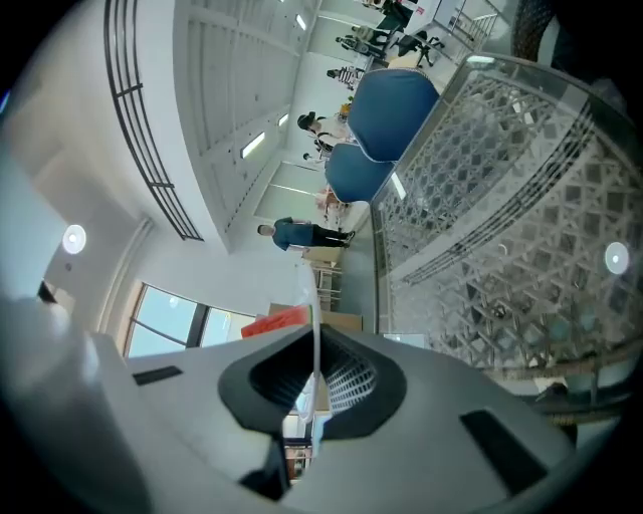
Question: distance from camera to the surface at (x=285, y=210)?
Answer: about 4550 mm

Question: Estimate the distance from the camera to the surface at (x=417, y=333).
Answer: about 266 mm

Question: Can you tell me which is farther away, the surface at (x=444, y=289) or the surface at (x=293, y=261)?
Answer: the surface at (x=293, y=261)

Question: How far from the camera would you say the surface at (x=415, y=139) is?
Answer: about 362 mm

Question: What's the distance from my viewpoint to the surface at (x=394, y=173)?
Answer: about 471 mm

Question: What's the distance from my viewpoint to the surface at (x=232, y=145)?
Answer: about 2429 mm

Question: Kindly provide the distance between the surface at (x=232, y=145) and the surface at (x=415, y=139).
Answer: about 3490 mm

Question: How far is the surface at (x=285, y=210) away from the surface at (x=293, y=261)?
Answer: about 1849 mm

